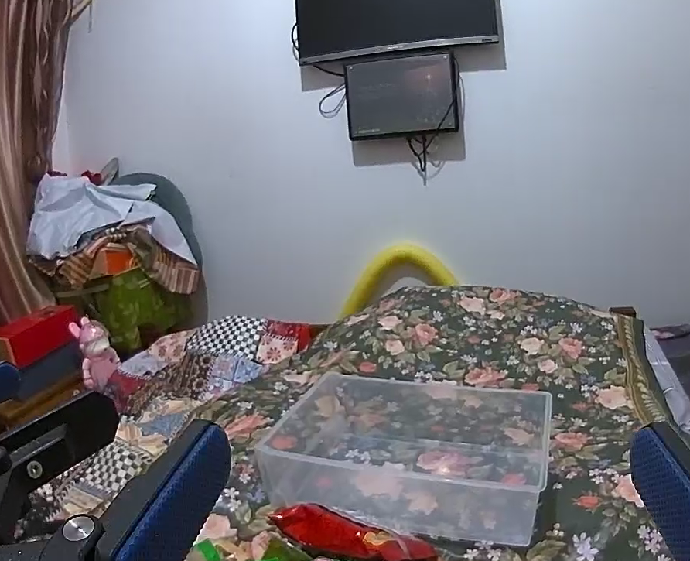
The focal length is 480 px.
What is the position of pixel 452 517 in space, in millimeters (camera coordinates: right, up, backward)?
(82, -195, -353)

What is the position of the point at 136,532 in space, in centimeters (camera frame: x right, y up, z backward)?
(-4.0, -4.4, -7.2)

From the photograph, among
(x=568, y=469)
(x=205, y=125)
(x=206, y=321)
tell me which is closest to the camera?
(x=568, y=469)

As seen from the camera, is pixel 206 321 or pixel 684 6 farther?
pixel 206 321

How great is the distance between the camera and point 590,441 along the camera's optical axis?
0.48 m

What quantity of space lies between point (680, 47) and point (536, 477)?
1679 mm

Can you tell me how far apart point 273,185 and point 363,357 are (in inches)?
47.89

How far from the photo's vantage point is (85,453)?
4.72 inches

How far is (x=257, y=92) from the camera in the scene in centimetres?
176.8

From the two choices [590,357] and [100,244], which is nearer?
[590,357]

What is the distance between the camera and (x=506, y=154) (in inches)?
62.15

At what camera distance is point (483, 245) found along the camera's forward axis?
1694mm

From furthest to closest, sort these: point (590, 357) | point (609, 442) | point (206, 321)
point (206, 321)
point (590, 357)
point (609, 442)

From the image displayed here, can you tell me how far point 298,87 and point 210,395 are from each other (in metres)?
1.16

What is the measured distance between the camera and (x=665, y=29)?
1263mm

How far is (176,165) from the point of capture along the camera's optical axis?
6.403 feet

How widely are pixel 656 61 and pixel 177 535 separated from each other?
1.86 metres

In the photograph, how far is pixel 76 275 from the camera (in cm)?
158.9

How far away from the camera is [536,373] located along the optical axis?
0.70 meters

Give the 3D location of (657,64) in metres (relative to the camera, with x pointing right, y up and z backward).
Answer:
(1.077, 0.797, -1.315)

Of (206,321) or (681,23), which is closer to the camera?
(681,23)

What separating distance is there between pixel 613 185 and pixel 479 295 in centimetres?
93.9

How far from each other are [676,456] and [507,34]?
1.71 metres
